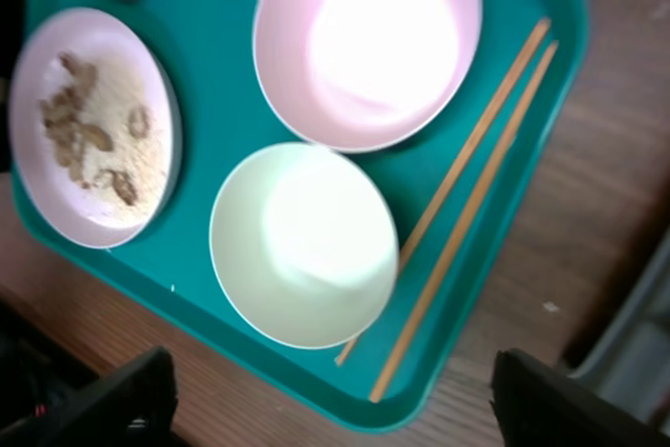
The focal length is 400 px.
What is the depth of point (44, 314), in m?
0.410
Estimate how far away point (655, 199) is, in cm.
20.3
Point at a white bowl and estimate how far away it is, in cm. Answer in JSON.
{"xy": [303, 229], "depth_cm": 27.3}
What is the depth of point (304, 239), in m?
0.275
